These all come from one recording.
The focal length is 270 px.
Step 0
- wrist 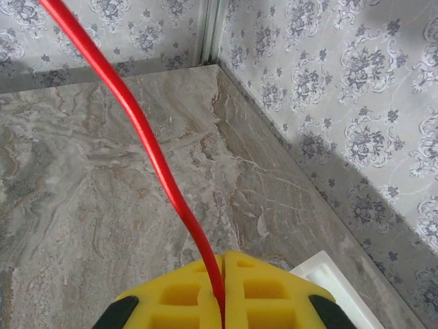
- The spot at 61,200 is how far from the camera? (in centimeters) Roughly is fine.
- 31 centimeters
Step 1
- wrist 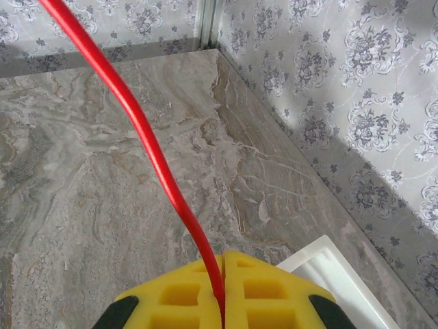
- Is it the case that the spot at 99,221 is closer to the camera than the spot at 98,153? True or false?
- True
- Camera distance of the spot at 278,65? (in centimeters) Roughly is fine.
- 42 centimeters
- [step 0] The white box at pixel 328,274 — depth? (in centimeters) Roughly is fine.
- 24 centimeters
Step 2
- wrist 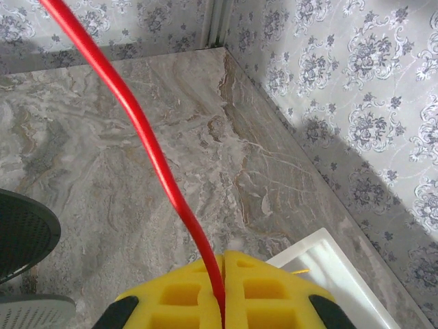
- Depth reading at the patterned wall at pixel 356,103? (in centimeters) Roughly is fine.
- 34 centimeters
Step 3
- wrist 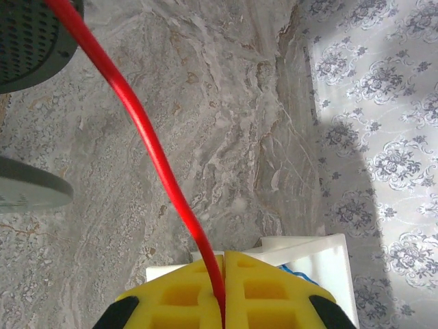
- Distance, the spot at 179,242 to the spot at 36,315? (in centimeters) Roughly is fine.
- 11 centimeters
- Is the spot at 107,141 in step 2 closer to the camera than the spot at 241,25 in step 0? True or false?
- True
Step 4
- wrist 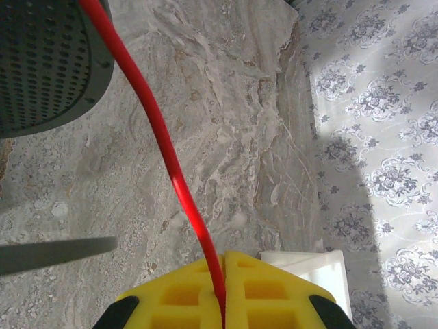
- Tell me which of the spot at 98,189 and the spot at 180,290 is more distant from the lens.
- The spot at 98,189
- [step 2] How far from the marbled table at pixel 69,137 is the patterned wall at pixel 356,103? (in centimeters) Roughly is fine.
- 38 centimeters
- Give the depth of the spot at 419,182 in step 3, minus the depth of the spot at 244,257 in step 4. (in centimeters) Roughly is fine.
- 24 centimeters
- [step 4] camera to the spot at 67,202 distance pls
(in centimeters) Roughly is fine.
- 19 centimeters
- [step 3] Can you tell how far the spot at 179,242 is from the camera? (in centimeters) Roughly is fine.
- 23 centimeters
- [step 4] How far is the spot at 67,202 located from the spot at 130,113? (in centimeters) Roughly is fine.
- 9 centimeters
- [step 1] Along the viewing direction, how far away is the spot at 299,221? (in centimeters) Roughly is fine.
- 34 centimeters
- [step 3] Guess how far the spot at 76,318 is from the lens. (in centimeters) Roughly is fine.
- 18 centimeters
